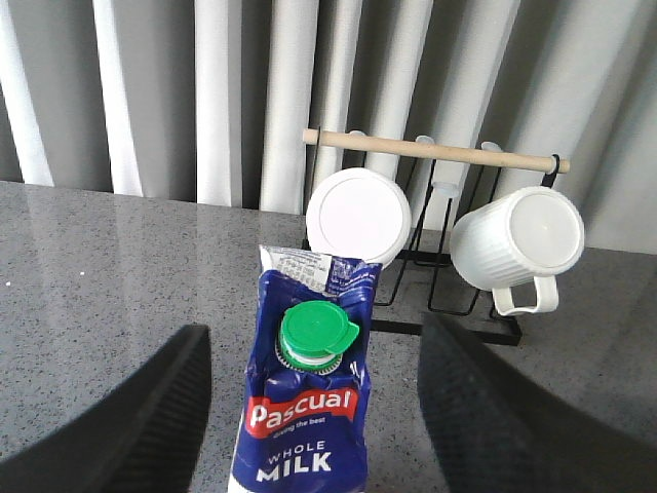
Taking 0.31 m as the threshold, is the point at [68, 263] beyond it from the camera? yes
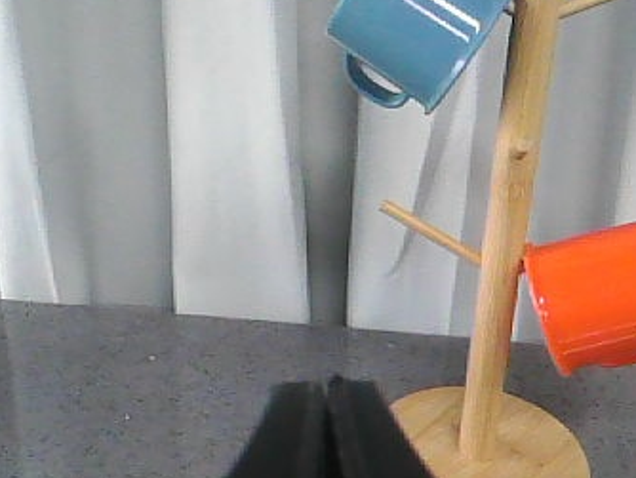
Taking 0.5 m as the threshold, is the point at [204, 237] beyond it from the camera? yes
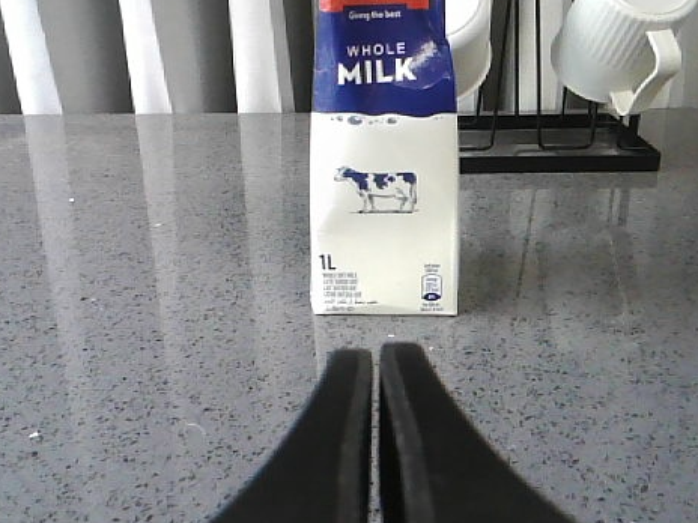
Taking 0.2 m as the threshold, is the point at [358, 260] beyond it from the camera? yes
